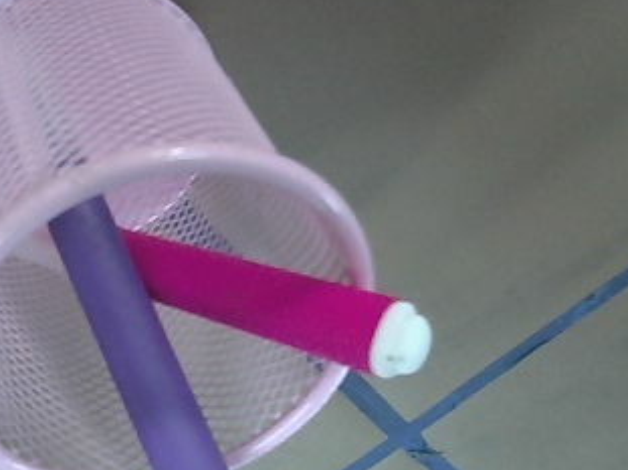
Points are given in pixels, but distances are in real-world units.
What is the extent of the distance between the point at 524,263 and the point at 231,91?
0.17m

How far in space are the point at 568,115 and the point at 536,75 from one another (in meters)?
0.02

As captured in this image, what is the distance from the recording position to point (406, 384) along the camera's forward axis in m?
0.37

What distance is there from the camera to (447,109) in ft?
0.99

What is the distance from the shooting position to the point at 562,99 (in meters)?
0.32

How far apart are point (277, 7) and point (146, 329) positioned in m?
0.11

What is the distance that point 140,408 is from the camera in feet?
0.62

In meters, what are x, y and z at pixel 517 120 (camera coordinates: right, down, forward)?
(0.064, -0.036, 0.315)

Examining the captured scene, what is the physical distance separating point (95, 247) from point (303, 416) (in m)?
0.06

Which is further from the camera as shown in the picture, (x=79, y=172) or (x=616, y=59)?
(x=616, y=59)

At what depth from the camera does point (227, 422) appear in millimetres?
218

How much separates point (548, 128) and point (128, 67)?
0.17 meters

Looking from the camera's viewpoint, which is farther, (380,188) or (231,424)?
(380,188)

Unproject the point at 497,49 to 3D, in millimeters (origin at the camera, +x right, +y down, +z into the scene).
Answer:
(54, -55, 296)

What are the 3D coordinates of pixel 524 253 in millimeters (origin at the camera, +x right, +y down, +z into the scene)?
(76, 7, 353)

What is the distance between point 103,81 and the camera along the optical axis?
0.616 feet

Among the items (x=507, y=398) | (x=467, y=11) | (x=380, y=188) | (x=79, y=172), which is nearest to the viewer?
(x=79, y=172)

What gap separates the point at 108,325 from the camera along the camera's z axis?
195mm

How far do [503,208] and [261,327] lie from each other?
0.539 ft

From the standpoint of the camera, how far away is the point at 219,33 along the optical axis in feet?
0.84

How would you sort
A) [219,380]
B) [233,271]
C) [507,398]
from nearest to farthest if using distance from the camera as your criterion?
[233,271], [219,380], [507,398]

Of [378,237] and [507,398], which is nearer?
[378,237]

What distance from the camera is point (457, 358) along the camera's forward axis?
37.5 cm
